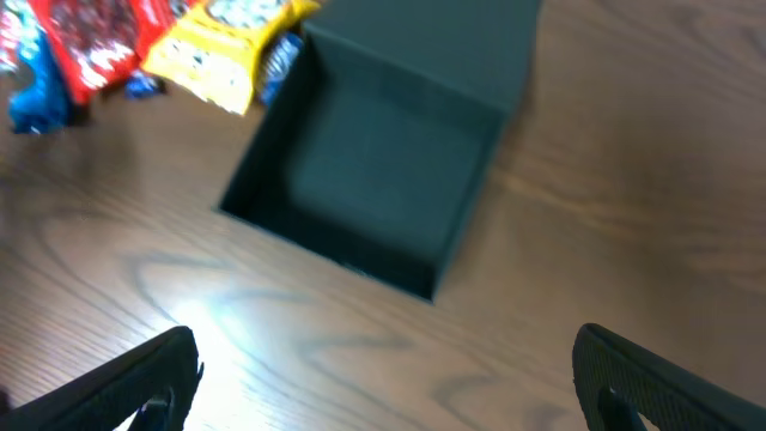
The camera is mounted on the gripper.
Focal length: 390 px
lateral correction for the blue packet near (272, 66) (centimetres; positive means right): -11.2
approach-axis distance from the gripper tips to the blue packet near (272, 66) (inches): 13.8
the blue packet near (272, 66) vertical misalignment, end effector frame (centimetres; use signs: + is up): 4.4
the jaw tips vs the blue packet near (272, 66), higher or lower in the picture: lower
